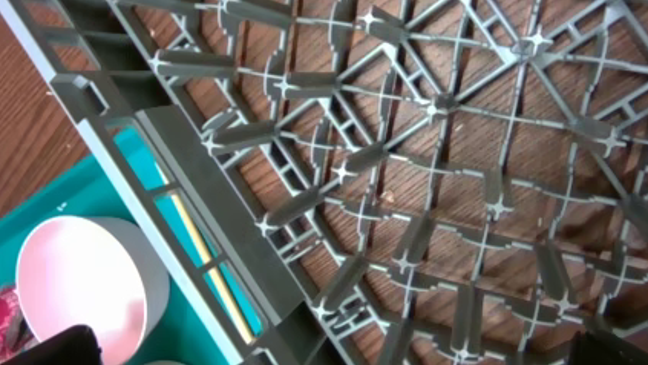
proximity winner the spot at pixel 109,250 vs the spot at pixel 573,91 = The spot at pixel 573,91
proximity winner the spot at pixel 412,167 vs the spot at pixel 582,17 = The spot at pixel 582,17
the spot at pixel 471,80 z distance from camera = 29 cm
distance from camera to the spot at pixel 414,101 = 30 cm
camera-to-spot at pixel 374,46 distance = 31 cm
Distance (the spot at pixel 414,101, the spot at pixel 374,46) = 4 cm
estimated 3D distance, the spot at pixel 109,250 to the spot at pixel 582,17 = 35 cm
